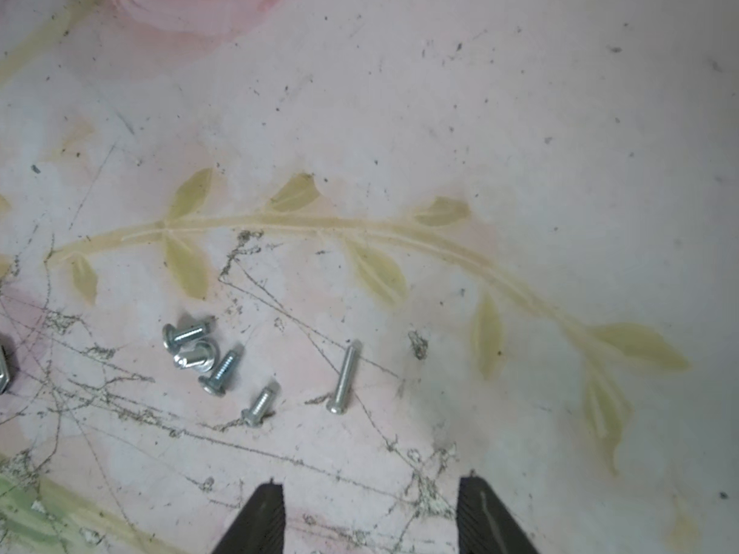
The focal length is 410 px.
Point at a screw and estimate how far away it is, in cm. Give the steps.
Position in the image: (338, 403)
Edge pixels: (333, 413), (359, 343)
Size in the image = sqrt((359 - 333)^2 + (413 - 343)^2) = 75 px
Physical size: about 2.6 cm
Depth = focal length * physical size / size in the image = 410 * 2.6 / 75 = 14.2 cm
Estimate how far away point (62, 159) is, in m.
0.183
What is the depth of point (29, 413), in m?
0.178
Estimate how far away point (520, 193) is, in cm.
14.2
